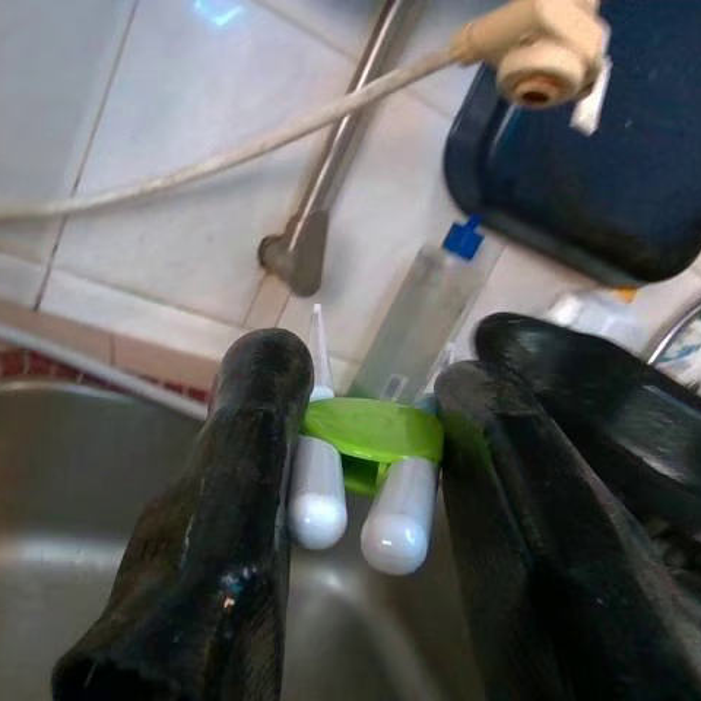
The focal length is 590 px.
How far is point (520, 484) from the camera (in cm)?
6.7
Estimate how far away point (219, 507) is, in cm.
6.1
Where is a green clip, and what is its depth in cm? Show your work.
Position in the image: (368, 428)
Endpoints: (328, 443), (441, 453)
Apparent size = √((441 - 328)² + (453 - 443)²) = 113 px
Actual size ≈ 1.8 cm
Depth = focal length · actual size / apparent size = 590 · 1.8 / 113 = 9.4 cm
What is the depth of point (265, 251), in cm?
49.7
